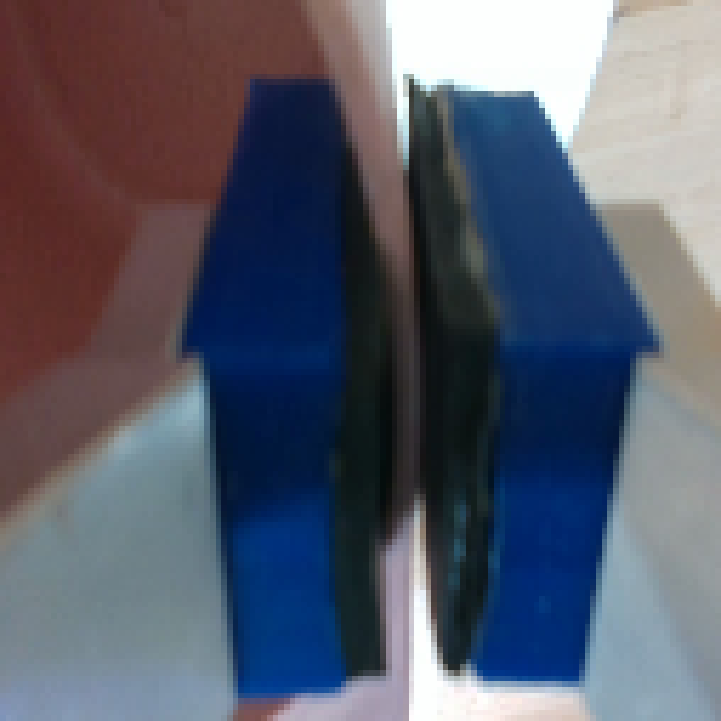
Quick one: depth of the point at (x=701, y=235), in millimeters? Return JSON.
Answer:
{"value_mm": 276}
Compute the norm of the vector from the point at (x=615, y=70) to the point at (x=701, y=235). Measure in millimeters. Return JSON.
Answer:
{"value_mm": 67}
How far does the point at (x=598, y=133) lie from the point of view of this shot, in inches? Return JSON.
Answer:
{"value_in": 10.0}
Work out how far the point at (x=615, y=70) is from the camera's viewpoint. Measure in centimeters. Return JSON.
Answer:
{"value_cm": 24.5}
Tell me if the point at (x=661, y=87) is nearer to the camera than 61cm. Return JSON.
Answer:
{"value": true}
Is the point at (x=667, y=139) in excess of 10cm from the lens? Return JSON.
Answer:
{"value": true}
